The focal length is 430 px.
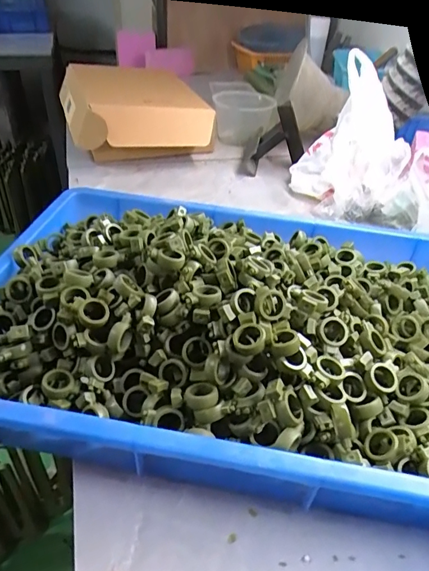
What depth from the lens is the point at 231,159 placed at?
3.000ft

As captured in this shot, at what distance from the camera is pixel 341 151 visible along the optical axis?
712mm

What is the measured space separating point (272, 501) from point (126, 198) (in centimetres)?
42.8

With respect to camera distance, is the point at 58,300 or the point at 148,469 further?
the point at 58,300

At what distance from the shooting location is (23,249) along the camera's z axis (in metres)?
0.490

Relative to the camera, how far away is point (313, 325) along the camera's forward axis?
38.1 centimetres

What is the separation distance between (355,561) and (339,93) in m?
0.852

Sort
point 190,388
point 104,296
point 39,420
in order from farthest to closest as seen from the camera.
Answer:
point 104,296
point 190,388
point 39,420

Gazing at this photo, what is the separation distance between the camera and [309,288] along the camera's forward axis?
0.418 metres

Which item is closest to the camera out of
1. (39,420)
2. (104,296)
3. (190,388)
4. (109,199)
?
(39,420)

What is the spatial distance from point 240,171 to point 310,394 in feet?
1.988

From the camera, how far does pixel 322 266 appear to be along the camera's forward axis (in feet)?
1.648

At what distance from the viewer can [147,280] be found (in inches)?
16.84

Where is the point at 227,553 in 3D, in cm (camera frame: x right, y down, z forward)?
(1.0, 20.7, 33.4)

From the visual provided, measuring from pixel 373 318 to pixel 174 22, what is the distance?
1159mm

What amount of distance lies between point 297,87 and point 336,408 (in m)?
0.714

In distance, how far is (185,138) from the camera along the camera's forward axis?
0.874 m

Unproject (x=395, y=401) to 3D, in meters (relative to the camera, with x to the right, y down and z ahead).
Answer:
(0.154, 0.098, 0.369)

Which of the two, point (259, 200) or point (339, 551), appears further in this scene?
point (259, 200)

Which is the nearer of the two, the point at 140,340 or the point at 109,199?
the point at 140,340

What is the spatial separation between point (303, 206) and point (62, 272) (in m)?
0.493

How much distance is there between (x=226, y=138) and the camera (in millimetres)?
1024

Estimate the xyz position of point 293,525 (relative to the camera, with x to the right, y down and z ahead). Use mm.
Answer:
(64, 195, 351)
